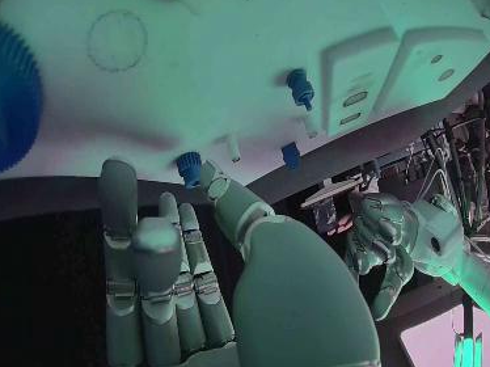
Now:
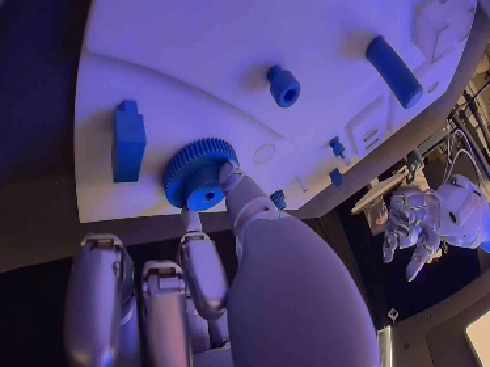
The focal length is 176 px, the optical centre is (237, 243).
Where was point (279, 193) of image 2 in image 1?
[195, 156]
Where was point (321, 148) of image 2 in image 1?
[272, 84]
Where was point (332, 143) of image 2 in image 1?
[292, 79]
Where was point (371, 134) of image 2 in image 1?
[356, 98]
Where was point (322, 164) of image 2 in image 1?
[272, 124]
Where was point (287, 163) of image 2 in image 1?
[197, 91]
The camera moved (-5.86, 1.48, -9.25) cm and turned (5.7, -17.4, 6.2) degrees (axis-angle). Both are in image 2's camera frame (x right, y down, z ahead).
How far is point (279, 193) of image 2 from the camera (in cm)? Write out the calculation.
Match in image 1: (195, 156)
Lens distortion: too large to triangulate
Depth by eye ≈ 23.9 cm
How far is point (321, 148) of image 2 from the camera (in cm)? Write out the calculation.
Match in image 1: (272, 84)
Lens distortion: too large to triangulate
Depth by eye ≈ 18.5 cm
